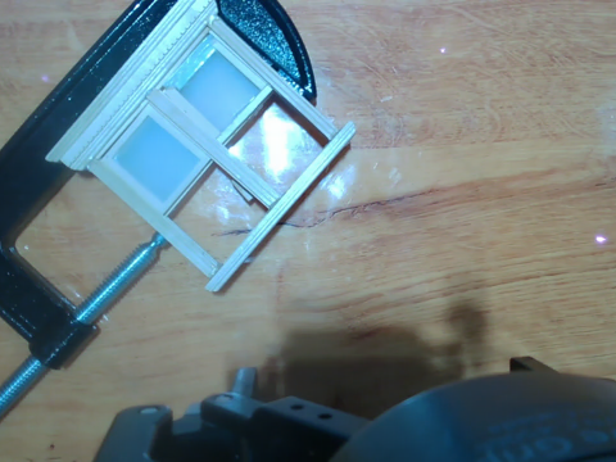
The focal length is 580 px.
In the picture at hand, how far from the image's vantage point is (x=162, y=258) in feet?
1.379

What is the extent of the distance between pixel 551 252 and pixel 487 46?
0.156 m

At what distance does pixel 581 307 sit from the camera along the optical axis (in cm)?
43.7

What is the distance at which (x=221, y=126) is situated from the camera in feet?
1.303

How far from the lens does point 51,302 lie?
1.312 feet

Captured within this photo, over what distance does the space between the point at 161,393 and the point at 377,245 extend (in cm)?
19.3

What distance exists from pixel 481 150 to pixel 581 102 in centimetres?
8.0

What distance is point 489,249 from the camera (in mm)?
432

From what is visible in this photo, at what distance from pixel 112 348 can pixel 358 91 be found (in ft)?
0.854

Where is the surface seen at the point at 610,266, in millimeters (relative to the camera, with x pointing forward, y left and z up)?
(437, -220, -26)

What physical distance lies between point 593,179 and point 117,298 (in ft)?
1.171

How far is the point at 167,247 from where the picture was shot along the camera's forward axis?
0.420 meters

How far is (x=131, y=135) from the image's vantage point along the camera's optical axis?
393 mm

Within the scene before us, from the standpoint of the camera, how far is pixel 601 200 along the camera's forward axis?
43.5cm

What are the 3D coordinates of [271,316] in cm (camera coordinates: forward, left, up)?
(42.6, 2.7, -6.3)

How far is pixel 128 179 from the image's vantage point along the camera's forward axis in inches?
15.62

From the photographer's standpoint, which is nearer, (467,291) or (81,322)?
(81,322)

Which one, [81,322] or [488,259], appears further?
[488,259]

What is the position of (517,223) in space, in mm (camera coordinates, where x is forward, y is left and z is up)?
(433, -153, 5)

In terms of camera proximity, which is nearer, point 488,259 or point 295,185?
point 295,185

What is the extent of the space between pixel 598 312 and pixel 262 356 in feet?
0.814
